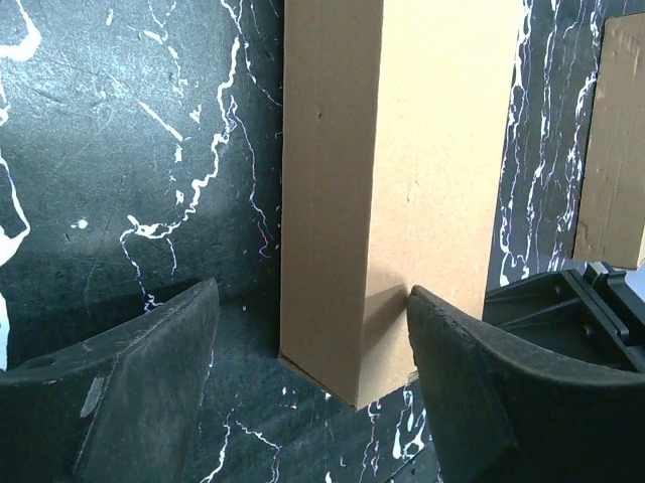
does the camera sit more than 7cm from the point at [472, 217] yes
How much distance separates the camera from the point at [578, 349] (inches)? 8.2in
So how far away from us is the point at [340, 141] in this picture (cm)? 13.7cm
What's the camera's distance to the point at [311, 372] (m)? 0.163m
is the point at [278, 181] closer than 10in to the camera yes
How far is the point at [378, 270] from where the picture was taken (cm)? 13.9cm
